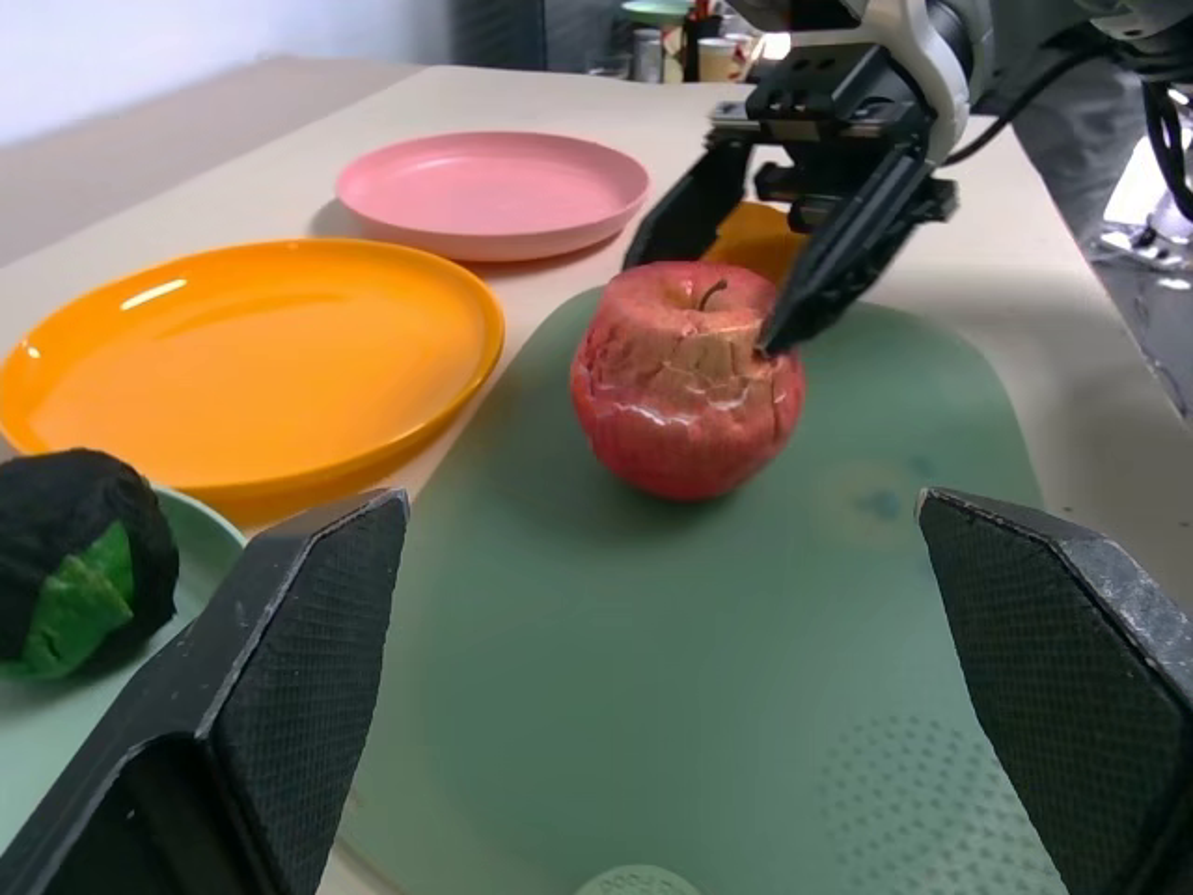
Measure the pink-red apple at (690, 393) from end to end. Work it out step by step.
True span ≈ 7.7 cm
Endpoints: (646, 265), (724, 493)
Span in pixels = √((724 - 646)² + (493 - 265)²) = 241 px
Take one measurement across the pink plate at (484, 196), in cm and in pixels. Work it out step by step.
True span ≈ 18.5 cm
Endpoints: (338, 196), (645, 196)
Span in pixels = 645 - 338 = 307 px
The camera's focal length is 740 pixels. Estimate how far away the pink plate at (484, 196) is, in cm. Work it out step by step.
Distance = focal length · true span / span in pixels = 740 · 18.5 / 307 = 44.6 cm
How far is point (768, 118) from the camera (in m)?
0.24
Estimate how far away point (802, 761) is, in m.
0.18
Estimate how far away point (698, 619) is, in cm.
21.3
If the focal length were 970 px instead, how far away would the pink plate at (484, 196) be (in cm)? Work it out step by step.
Distance = focal length · true span / span in pixels = 970 · 18.5 / 307 = 58.5 cm
